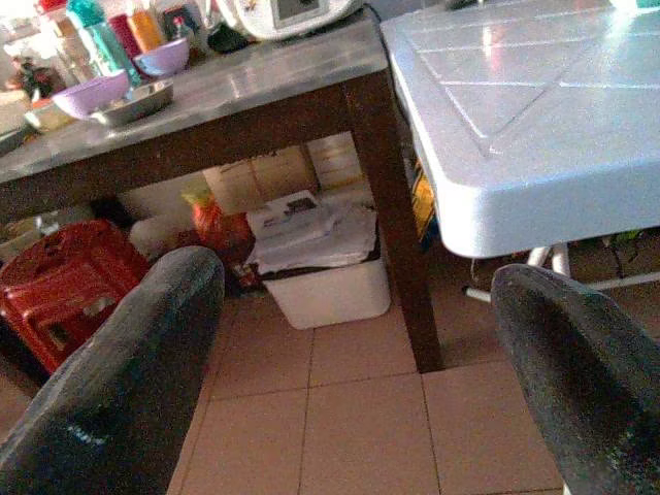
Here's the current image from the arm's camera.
the spot at column 213, row 283 compared to the spot at column 304, row 389, nearer: The spot at column 213, row 283
the spot at column 6, row 298 distance to camera: 36 inches
camera-to-spot at column 382, row 164 distance: 26 inches
nearer of the spot at column 122, row 328 and the spot at column 212, row 61: The spot at column 122, row 328
depth of the spot at column 302, row 476: 34 inches
